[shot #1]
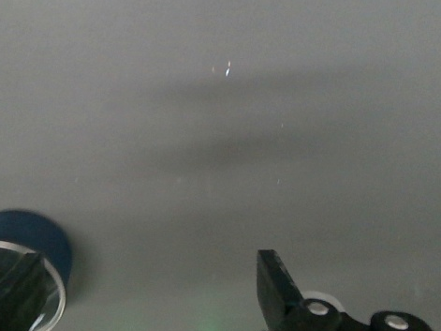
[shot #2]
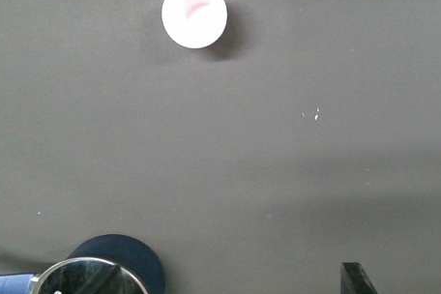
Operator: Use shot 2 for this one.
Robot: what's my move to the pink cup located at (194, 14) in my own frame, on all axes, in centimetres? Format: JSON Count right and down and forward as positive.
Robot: {"right_cm": -6.4, "down_cm": -19.5, "forward_cm": 30.1}
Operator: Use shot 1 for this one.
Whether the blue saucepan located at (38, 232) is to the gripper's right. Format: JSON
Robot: {"result": false}
